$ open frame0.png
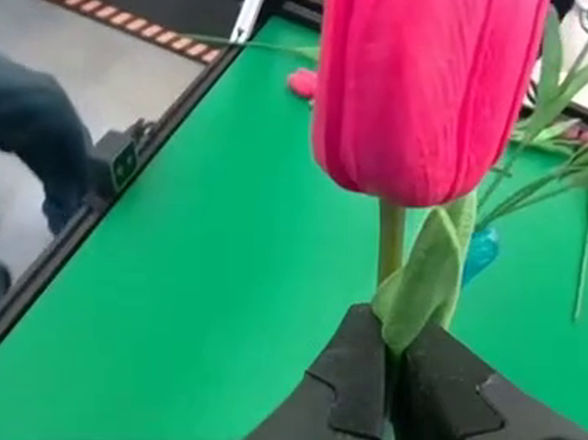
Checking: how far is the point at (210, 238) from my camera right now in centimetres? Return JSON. {"estimate_cm": 57.5}
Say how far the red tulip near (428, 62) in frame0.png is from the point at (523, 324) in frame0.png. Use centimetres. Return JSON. {"estimate_cm": 57.1}
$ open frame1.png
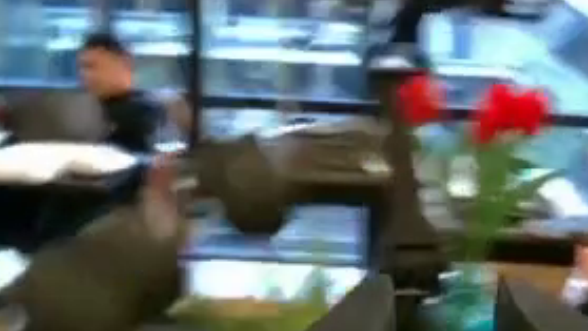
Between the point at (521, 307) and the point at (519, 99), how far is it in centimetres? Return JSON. {"estimate_cm": 53.4}
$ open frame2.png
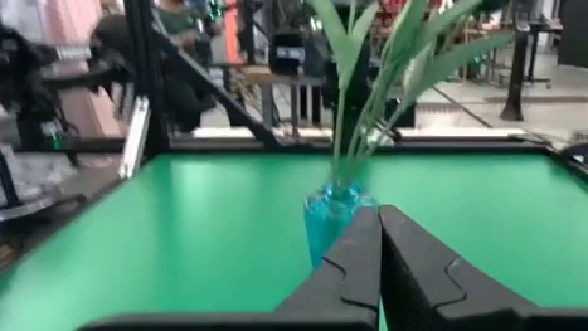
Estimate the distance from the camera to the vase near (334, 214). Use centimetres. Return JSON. {"estimate_cm": 36.5}
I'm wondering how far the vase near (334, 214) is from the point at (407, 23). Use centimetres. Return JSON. {"estimate_cm": 17.3}
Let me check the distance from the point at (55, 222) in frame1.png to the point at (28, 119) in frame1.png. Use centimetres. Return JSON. {"estimate_cm": 36.7}
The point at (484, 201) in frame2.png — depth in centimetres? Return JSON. {"estimate_cm": 54.4}
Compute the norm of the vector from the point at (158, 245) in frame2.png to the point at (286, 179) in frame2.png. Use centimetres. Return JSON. {"estimate_cm": 23.7}
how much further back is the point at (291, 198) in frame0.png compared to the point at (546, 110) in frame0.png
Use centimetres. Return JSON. {"estimate_cm": 17.0}
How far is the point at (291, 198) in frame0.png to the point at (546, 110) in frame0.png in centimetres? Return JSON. {"estimate_cm": 29.0}
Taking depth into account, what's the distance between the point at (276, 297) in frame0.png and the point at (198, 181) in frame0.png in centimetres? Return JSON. {"estimate_cm": 17.0}
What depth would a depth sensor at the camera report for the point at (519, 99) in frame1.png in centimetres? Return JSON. {"estimate_cm": 58.7}
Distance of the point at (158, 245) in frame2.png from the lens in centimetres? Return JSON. {"estimate_cm": 47.7}
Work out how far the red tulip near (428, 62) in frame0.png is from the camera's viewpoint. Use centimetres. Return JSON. {"estimate_cm": 7.9}
